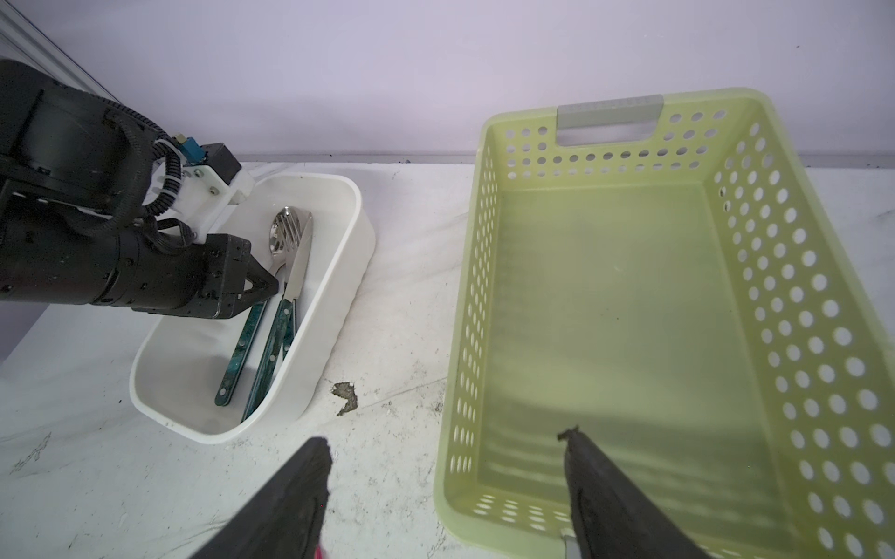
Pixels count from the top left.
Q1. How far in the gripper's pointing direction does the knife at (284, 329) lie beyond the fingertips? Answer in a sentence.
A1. Depth-wise, along the approach, the knife at (284, 329) lies in front of the fingers by 20.1 centimeters.

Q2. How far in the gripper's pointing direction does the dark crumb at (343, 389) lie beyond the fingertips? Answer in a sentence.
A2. Depth-wise, along the approach, the dark crumb at (343, 389) lies in front of the fingers by 15.3 centimeters.

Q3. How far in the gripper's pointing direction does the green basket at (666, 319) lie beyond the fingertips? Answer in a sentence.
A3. Depth-wise, along the approach, the green basket at (666, 319) lies in front of the fingers by 14.3 centimeters.

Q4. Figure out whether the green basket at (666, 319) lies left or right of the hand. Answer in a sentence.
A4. Relative to my fingers, the green basket at (666, 319) is on my right.

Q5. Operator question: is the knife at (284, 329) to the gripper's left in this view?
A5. Yes.

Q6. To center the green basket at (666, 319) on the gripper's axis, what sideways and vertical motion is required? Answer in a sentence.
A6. To line the gripper up with the green basket at (666, 319) in its own frame, it should move 18.2 centimeters right and 5.8 centimeters down.

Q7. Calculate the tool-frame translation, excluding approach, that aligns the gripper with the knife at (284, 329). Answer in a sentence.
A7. The in-plane displacement from the gripper axis to the knife at (284, 329) amounts to 15.7 centimeters left and 10.6 centimeters down.

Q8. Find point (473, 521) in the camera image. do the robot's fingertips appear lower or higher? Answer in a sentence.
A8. The robot's fingertips are higher in the camera image.

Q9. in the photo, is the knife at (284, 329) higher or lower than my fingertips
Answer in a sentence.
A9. In the photo, the knife at (284, 329) appears higher than the fingertips.

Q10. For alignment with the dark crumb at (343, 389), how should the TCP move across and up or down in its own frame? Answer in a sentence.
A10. The alignment correction needed for the dark crumb at (343, 389) in the gripper's own frame is 8.9 centimeters left and 13.6 centimeters down.

